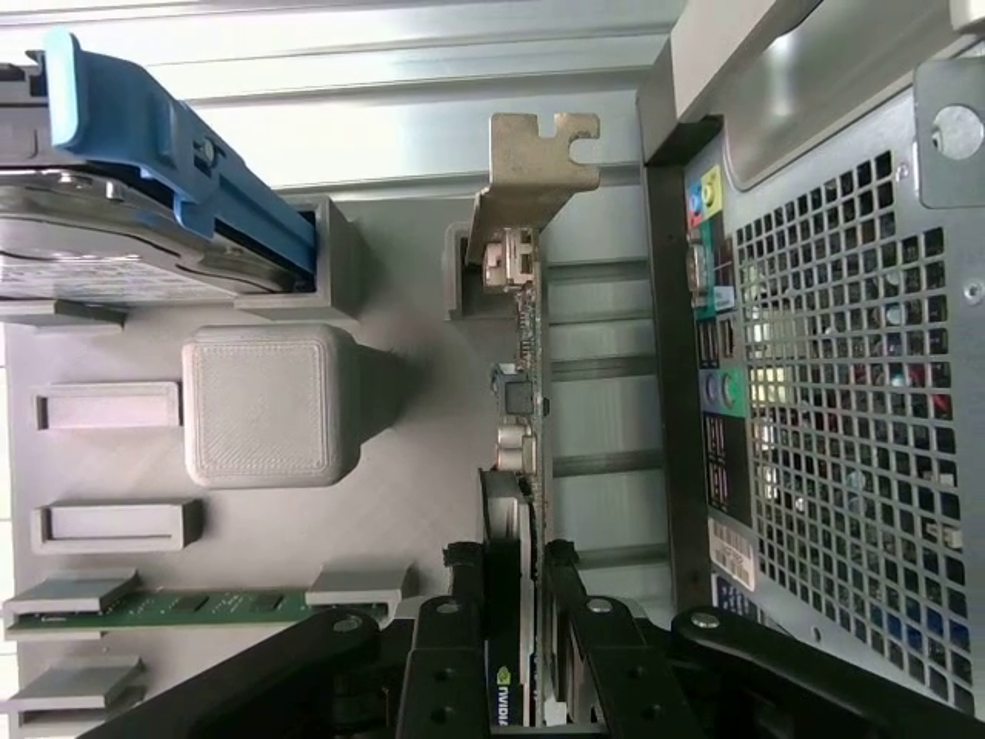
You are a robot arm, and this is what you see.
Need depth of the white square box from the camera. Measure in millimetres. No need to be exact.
Its depth is about 104 millimetres.
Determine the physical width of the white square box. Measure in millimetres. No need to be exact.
The white square box: about 30 millimetres.
